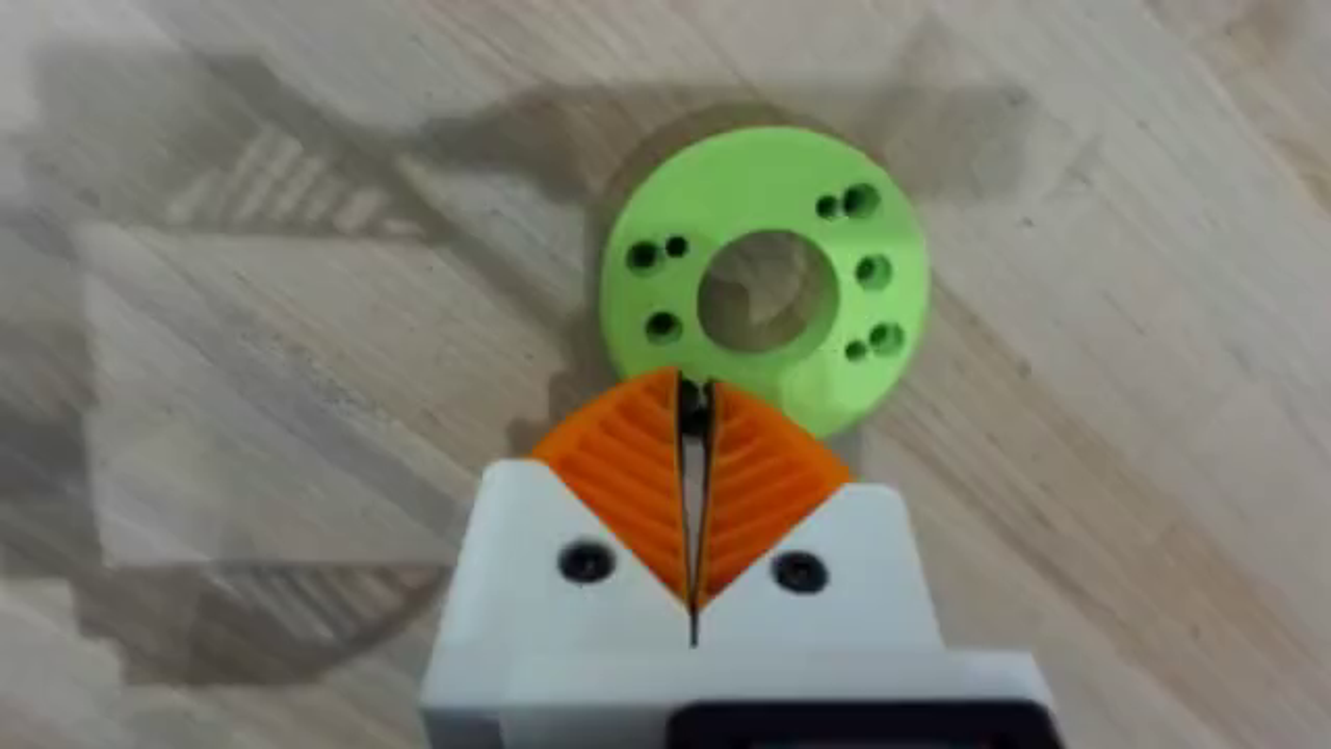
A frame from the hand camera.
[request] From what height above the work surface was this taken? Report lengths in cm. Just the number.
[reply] 20.9
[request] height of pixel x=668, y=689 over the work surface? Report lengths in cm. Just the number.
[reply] 13.8
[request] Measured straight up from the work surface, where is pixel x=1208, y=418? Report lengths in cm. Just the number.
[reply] 0.0
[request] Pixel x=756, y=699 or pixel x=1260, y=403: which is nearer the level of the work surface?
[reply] pixel x=1260, y=403
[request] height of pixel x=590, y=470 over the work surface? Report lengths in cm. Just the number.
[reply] 9.1
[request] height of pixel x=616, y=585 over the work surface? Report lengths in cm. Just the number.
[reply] 11.6
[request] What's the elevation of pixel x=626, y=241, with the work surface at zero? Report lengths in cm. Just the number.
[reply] 3.7
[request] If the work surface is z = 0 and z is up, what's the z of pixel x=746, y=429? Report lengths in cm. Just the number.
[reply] 7.9
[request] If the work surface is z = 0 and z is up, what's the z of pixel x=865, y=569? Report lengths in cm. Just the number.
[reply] 11.3
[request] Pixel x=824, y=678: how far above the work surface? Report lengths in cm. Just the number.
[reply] 13.8
